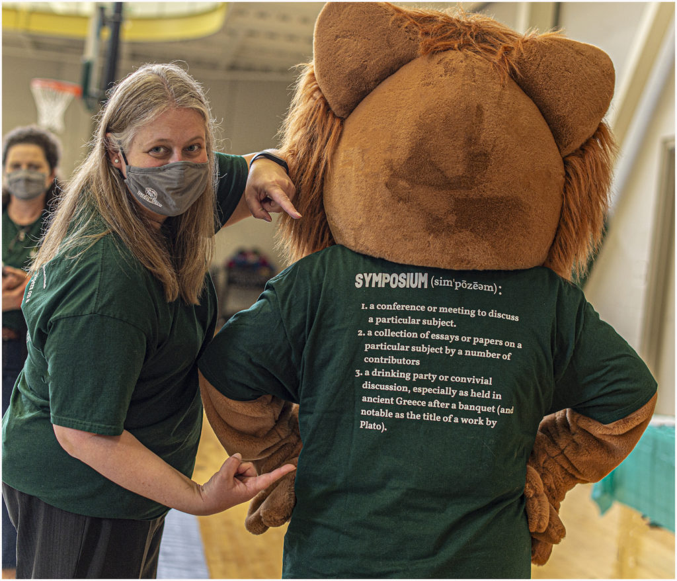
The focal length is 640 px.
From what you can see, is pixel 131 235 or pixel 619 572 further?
pixel 619 572

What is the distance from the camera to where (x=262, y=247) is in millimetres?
11445

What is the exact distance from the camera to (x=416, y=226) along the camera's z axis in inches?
42.9

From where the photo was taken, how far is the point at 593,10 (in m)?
4.83

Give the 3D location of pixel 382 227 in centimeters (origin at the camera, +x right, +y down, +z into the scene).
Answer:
(8, -11, 110)

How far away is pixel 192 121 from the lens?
1139 millimetres

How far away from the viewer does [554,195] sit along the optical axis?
1.15m

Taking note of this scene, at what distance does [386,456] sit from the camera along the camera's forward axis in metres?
1.06

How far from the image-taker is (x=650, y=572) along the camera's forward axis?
294 centimetres

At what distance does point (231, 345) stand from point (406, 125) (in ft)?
1.60

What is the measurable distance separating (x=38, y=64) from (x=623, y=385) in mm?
11727

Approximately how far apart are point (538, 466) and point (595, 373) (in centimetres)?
21

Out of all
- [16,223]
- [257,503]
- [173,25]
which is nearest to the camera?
[257,503]

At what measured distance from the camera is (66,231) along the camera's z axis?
1.14 metres

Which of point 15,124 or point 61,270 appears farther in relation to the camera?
point 15,124

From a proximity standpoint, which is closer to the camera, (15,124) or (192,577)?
(192,577)

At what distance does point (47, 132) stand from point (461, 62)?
1856 millimetres

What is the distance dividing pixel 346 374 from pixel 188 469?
0.43m

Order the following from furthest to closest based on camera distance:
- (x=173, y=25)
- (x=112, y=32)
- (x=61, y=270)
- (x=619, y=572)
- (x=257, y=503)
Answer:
(x=173, y=25) > (x=112, y=32) > (x=619, y=572) > (x=257, y=503) > (x=61, y=270)

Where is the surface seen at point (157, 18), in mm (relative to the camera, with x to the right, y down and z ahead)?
(-2620, -3941, 9328)

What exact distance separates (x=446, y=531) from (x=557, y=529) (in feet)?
0.93

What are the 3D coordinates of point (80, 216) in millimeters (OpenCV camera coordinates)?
(-451, -130, 1127)

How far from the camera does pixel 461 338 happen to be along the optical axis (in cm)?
109
